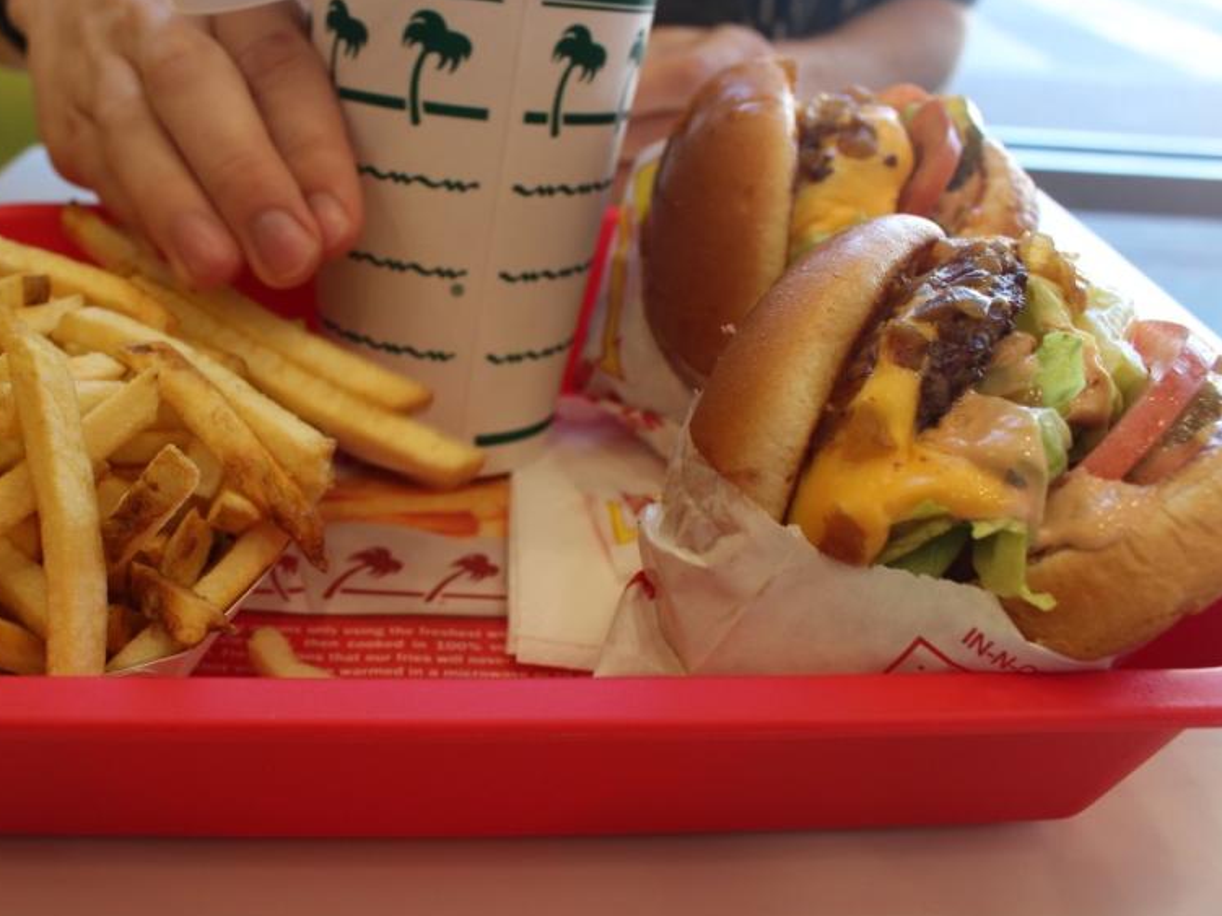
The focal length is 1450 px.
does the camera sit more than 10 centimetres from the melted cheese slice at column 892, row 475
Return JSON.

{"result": true}

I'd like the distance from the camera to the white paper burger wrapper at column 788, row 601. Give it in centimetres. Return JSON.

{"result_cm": 33.0}

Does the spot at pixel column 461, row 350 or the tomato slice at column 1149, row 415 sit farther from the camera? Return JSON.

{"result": "spot at pixel column 461, row 350"}

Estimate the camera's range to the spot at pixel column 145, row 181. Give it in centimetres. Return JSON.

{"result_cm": 43.9}

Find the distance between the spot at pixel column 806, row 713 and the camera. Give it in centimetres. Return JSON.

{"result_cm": 30.4}

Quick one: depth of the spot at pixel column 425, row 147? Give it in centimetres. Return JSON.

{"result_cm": 43.7}

